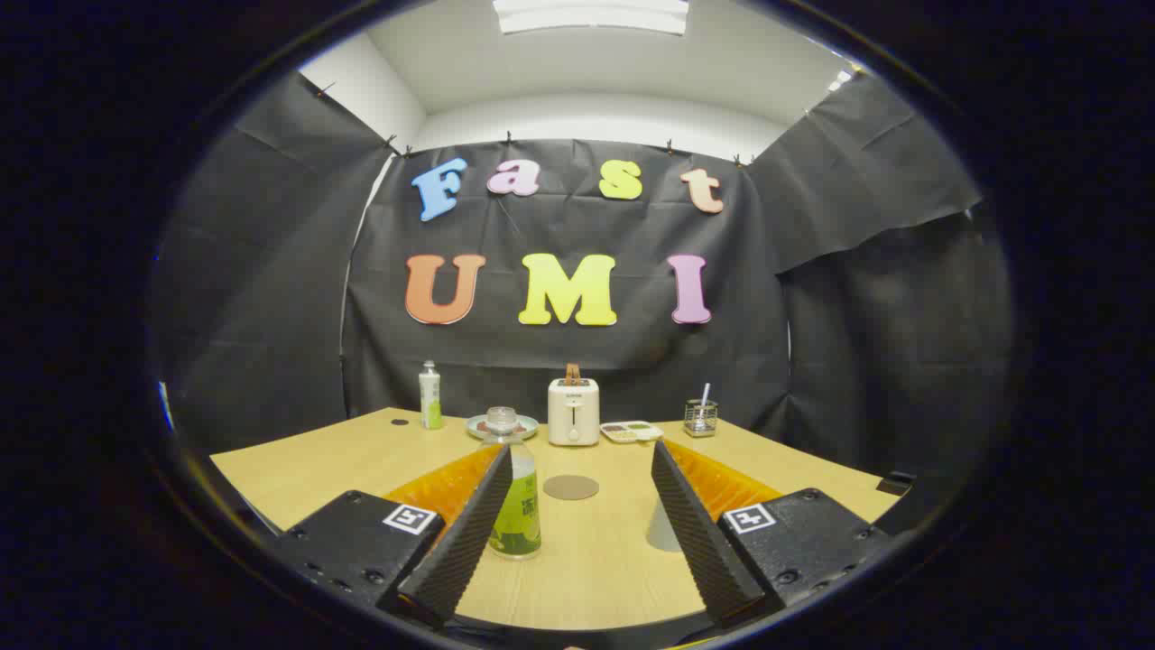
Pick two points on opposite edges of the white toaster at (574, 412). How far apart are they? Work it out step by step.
Actual size ≈ 11.9 cm
Edges: (548, 412), (599, 412)
Apparent size = 599 − 548 = 51 px
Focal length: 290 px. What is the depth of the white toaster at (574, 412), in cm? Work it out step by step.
Depth = focal length × actual size / apparent size = 290 × 11.9 / 51 = 67.7 cm
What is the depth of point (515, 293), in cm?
96.9
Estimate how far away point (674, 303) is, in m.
1.008
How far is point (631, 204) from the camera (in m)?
1.045
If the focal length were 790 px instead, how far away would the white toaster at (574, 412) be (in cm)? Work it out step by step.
Depth = focal length × actual size / apparent size = 790 × 11.9 / 51 = 184.3 cm
